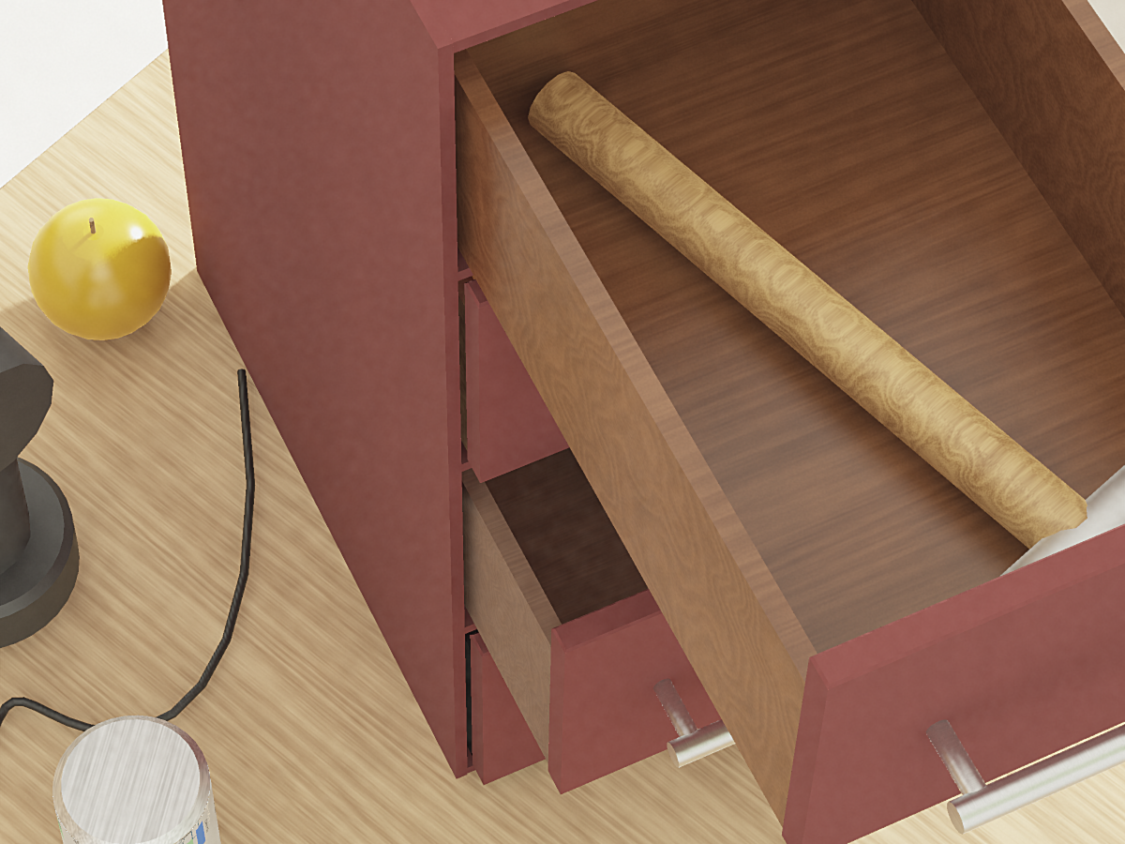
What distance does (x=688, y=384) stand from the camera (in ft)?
4.108

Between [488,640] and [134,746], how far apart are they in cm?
15.6

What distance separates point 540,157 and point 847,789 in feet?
0.974

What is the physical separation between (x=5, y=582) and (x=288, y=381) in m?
0.160

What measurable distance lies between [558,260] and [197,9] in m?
0.407

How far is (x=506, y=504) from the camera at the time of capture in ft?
5.038

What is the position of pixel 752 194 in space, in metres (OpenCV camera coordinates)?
(0.069, -0.083, 1.296)

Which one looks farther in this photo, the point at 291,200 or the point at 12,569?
the point at 12,569

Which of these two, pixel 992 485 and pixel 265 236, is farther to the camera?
pixel 265 236

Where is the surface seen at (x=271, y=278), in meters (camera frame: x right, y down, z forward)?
(-0.130, -0.064, 1.590)

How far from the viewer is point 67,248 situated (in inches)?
66.97

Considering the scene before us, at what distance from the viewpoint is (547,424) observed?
54.05 inches

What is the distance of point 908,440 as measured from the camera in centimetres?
122.5

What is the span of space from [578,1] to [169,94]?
0.682m

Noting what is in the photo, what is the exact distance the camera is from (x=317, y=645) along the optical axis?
1.659 metres

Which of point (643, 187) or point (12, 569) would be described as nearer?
point (643, 187)

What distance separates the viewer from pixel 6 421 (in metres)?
1.526

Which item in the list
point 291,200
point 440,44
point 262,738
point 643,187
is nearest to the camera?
point 440,44

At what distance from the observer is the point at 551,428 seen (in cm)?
137.7

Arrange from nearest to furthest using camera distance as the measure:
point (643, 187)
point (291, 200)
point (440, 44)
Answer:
1. point (440, 44)
2. point (643, 187)
3. point (291, 200)

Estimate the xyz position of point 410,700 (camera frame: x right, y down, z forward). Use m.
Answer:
(-0.071, 0.129, 1.645)

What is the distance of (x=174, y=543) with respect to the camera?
5.535 ft

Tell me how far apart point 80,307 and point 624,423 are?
0.600m
